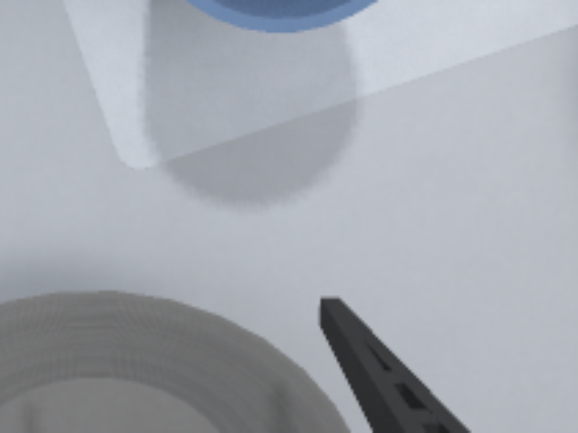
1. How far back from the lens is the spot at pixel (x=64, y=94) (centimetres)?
20.2 centimetres.
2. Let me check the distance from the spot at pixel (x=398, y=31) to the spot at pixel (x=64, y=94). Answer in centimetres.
11.8 centimetres.
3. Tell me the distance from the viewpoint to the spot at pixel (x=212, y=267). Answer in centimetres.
23.8 centimetres.
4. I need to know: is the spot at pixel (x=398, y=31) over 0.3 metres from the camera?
No.
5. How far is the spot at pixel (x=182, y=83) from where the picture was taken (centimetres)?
21.2 centimetres.
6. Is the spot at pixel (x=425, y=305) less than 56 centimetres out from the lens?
Yes.
